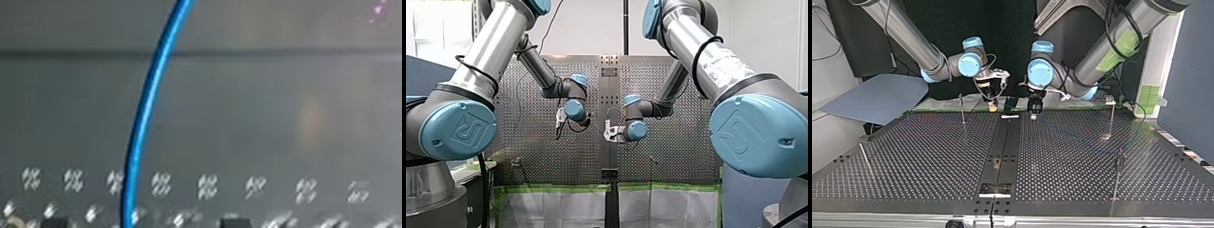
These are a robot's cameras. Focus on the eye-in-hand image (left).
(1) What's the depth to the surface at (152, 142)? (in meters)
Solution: The camera is 0.281 m from the surface at (152, 142).
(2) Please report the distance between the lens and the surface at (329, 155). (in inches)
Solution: Depth: 10.7 in.
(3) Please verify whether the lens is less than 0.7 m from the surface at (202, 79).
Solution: Yes.
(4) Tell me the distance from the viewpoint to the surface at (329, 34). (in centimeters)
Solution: Approximately 26.4 cm.
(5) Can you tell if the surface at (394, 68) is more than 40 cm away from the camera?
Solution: No.
